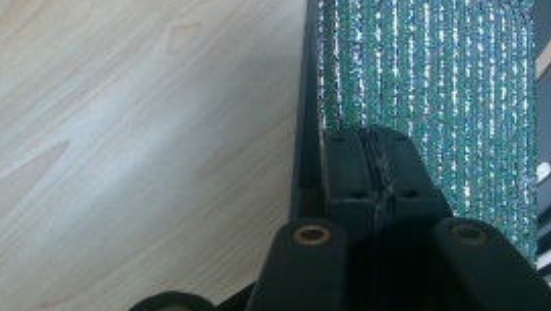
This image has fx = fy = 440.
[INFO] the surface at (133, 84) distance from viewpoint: 0.219 meters
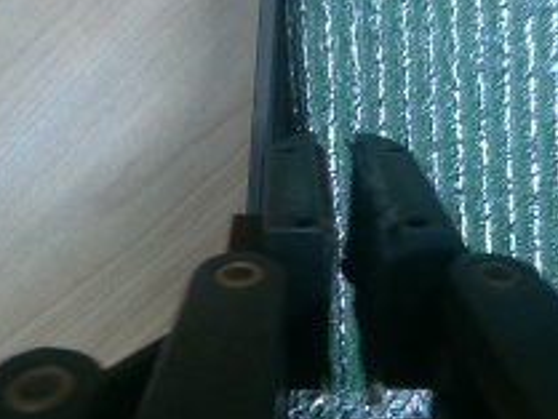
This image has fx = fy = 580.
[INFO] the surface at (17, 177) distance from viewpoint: 0.161 meters
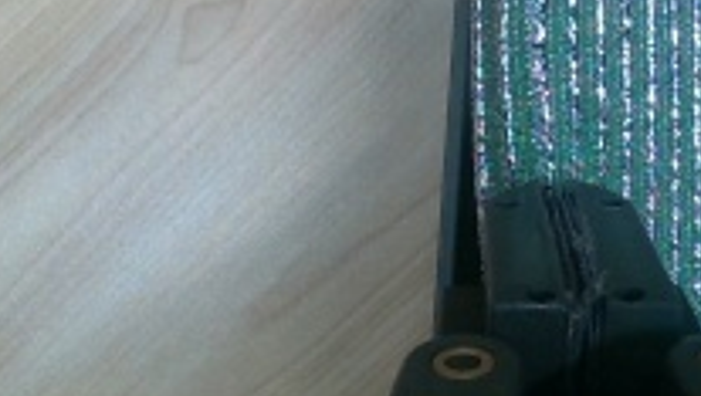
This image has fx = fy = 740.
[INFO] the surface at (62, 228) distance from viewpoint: 0.183 meters
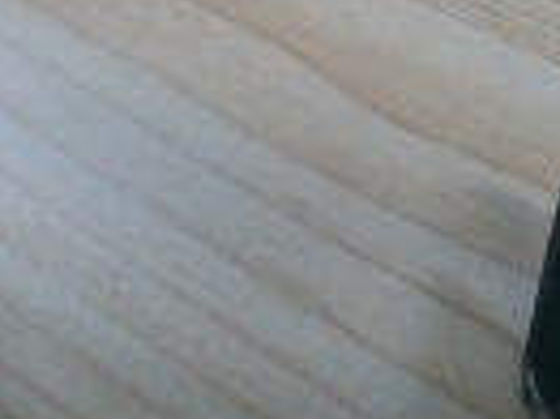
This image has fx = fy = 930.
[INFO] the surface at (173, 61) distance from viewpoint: 0.151 meters
